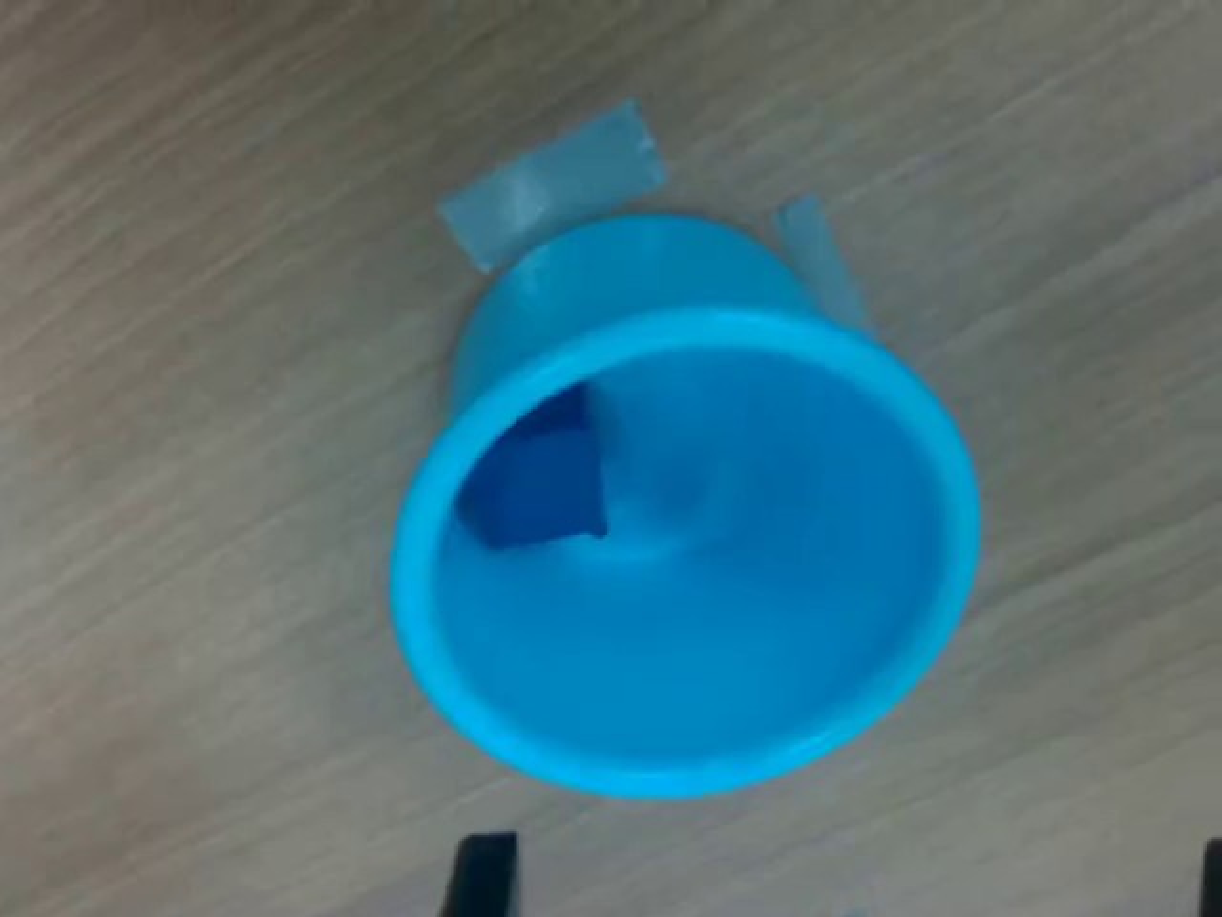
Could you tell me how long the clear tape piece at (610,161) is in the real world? About 0.045 m.
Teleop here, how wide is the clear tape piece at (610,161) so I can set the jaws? About 0.016 m.
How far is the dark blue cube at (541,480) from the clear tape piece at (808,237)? About 0.077 m.
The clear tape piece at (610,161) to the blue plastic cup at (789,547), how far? About 0.090 m.
